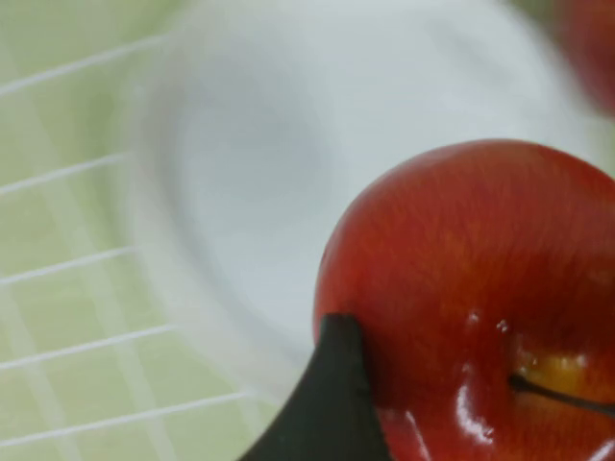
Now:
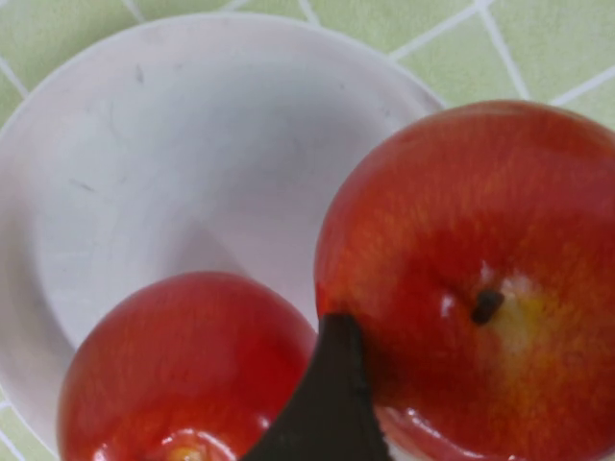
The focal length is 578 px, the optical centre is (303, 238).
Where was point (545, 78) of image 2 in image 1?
out of view
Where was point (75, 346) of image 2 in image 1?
[194, 211]
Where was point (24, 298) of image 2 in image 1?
[168, 155]
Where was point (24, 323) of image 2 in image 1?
[161, 177]
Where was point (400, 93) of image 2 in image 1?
[541, 58]
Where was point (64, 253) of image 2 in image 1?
[212, 127]
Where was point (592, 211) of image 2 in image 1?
out of view
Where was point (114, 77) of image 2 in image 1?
out of view
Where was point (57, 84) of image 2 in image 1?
out of view
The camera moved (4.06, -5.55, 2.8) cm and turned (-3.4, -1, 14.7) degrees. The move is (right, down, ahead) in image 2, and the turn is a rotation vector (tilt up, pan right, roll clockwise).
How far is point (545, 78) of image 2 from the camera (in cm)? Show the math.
Same point in image 1: out of view, so can't triangulate
Depth: about 18.8 cm
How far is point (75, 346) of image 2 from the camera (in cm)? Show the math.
Same point in image 1: (194, 211)
Lens distortion: small
Corrected for the turn = (194, 211) rotated by (3.4, 1, -14.7) degrees = (196, 204)
Shift in y = 204 - 346 = -142 px
Pixels from centre = 204 - 238 = -34 px
Depth = (focal length * move down - pixels from centre * move ahead) / shift = (578 * (-5.55) - (-34) * 2.8) / (-142) = (-3207.9 - (-95.2)) / (-142) = -3112.7 / (-142) = 21.9 cm
